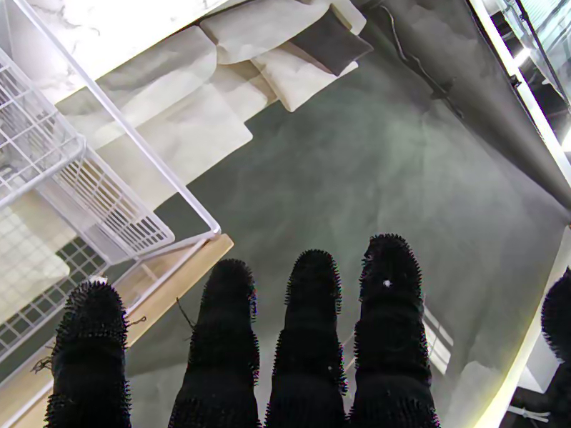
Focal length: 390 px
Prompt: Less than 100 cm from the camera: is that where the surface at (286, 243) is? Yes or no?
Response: yes

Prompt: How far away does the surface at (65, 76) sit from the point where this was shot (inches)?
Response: 14.4 in

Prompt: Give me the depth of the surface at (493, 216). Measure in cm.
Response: 113.3 cm

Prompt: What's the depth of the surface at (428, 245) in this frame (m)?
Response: 0.965 m

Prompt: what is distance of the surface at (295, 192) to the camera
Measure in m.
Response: 0.832 m

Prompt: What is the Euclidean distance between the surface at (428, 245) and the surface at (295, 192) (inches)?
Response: 14.9 in

